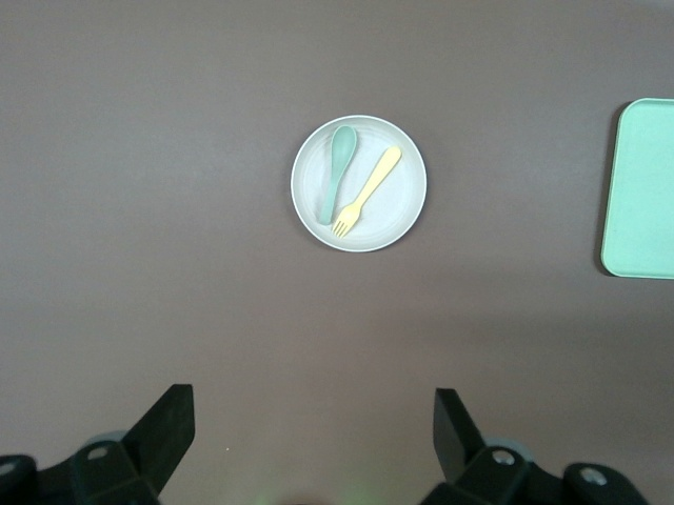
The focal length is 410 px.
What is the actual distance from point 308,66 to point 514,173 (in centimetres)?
34.9

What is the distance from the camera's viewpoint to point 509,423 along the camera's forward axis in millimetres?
667

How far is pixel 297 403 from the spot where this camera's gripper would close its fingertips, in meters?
0.536

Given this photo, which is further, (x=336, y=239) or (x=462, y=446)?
(x=336, y=239)

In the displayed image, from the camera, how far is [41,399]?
66.9 centimetres

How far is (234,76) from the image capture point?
605 millimetres

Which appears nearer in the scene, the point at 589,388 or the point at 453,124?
the point at 453,124

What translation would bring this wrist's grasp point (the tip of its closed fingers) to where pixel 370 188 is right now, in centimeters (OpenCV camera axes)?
(5.5, -16.5, 45.1)

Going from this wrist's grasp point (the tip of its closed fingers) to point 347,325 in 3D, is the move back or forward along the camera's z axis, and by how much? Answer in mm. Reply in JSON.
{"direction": "forward", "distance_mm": 485}

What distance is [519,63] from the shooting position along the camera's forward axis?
23.58 inches

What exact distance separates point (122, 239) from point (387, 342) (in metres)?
0.447

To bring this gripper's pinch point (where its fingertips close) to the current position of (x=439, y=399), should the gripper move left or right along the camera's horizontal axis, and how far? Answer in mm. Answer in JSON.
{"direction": "right", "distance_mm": 46}

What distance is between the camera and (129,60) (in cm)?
60.2

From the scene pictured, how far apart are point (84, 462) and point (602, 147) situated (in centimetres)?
72.2

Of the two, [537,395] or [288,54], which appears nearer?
[288,54]

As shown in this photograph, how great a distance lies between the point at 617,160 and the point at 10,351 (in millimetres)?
1004

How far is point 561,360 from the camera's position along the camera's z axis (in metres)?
0.653

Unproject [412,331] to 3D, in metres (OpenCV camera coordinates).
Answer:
(0.115, 0.119, 0.650)

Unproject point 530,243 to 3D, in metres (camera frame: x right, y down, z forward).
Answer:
(0.295, -0.021, 0.631)

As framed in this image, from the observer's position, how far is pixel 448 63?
0.600m

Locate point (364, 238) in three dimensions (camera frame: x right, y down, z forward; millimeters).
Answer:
(38, -29, 628)

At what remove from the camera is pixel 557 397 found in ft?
2.168

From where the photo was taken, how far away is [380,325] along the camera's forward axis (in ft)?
2.131

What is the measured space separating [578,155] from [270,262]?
0.499 meters

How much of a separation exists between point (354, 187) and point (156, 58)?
1.153ft
